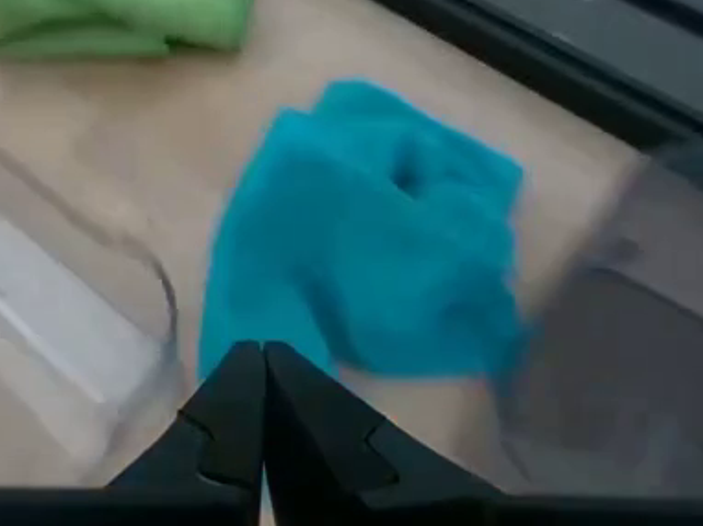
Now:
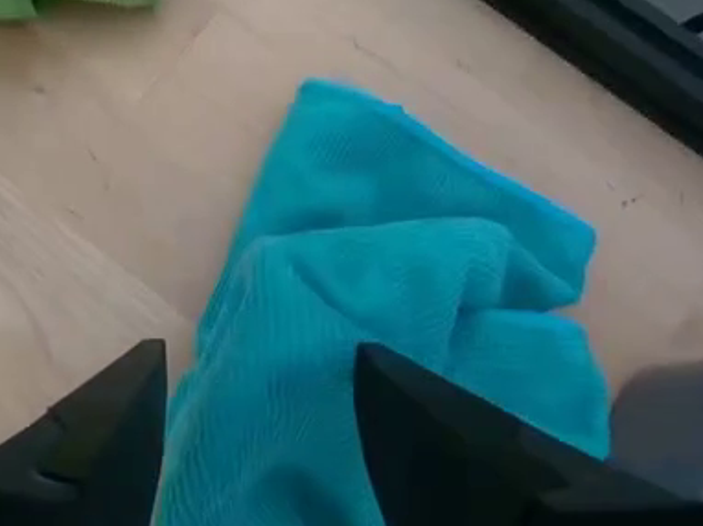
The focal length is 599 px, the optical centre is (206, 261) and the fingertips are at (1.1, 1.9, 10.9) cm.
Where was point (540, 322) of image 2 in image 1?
[464, 192]
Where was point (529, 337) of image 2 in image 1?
[455, 198]
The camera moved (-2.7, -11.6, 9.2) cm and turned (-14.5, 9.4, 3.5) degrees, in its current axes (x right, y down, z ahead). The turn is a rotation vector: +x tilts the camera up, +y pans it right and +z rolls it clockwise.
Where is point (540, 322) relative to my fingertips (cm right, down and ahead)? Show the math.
Match in image 1: (464, 192)
Lens distortion: small
Without the rotation = (464, 192) rotated by (14.5, -9.4, -3.5) degrees = (357, 25)
Disparity in y = 25 − 322 = -297 px
Pixels from centre = 25 − 261 = -236 px
Depth = (focal length × move down − pixels from centre × move ahead) / disparity = (599 × (-11.6) − (-236) × 9.2) / (-297) = (-6948.4 − (-2171.2)) / (-297) = -4777.2 / (-297) = 16.1 cm
Right of the camera = (x − centre x) × depth / focal length = (540 − 206) × 16.1 / 599 = 9.0 cm
Down from the camera = (y − centre y) × depth / focal length = (322 − 261) × 16.1 / 599 = 1.6 cm
From the fingertips = (right, down, depth) − fingertips = (9.0, 1.6, 16.1) − (1.1, 1.9, 10.9) = (7.9, -0.3, 5.2) cm
If I closed now, would that point be between the fingertips? no
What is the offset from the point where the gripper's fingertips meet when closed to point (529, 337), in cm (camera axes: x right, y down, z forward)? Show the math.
Match in image 1: (455, 198)
Lens distortion: small
Without the rotation = (455, 198) rotated by (14.5, -9.4, -3.5) degrees = (349, 32)
Disparity in y = 32 − 337 = -305 px
Pixels from centre = 32 − 261 = -229 px
Depth = (focal length × move down − pixels from centre × move ahead) / disparity = (599 × (-11.6) − (-229) × 9.2) / (-305) = (-6948.4 − (-2106.8)) / (-305) = -4841.6 / (-305) = 15.9 cm
Right of the camera = (x − centre x) × depth / focal length = (529 − 206) × 15.9 / 599 = 8.6 cm
Down from the camera = (y − centre y) × depth / focal length = (337 − 261) × 15.9 / 599 = 2.0 cm
From the fingertips = (right, down, depth) − fingertips = (8.6, 2.0, 15.9) − (1.1, 1.9, 10.9) = (7.5, 0.1, 5.0) cm
If I closed now, would that point be between the fingertips? no
